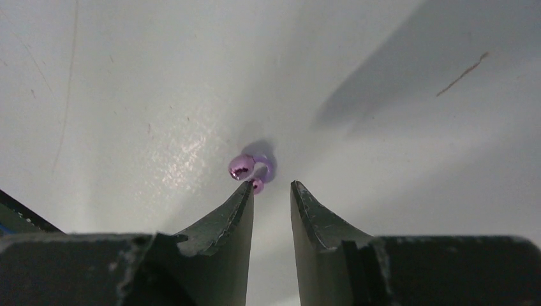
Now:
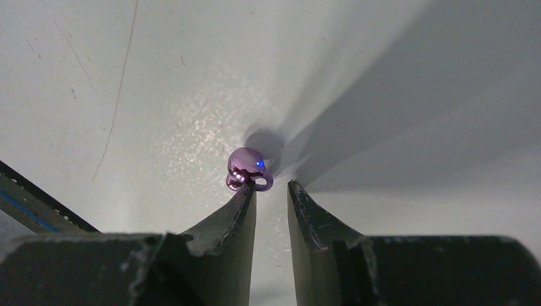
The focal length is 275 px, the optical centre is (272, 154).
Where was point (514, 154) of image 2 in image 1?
[324, 104]
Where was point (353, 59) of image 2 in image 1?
[215, 48]
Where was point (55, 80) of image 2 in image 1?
[18, 83]
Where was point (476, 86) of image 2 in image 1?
[287, 59]
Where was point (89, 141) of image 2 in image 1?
[47, 136]
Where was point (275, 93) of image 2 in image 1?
[175, 77]
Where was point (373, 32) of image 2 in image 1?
[221, 29]
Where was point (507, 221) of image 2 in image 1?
[340, 157]
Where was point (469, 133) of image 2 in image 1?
[294, 92]
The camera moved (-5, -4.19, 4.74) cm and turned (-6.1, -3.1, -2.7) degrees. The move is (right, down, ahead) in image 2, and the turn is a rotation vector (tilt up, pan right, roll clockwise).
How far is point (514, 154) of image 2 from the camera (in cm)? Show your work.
In image 1: (324, 104)
Lens distortion: small
Without the rotation = (324, 104) rotated by (6.1, 3.1, 2.7) degrees = (344, 75)
Shift in x = 344 − 514 = -170 px
Pixels from centre = 344 − 272 = 72 px
Depth = (focal length × move right − pixels from centre × move ahead) / shift = (275 × (-5) − 72 × 4.74) / (-170) = (-1375 − 341.28) / (-170) = -1716.28 / (-170) = 10.1 cm
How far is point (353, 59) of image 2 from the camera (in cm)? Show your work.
In image 1: (215, 48)
Lens distortion: small
Without the rotation = (215, 48) rotated by (6.1, 3.1, 2.7) degrees = (234, 12)
Shift in x = 234 − 353 = -119 px
Pixels from centre = 234 − 272 = -38 px
Depth = (focal length × move right − pixels from centre × move ahead) / shift = (275 × (-5) − (-38) × 4.74) / (-119) = (-1375 − (-180.12)) / (-119) = -1194.88 / (-119) = 10.0 cm
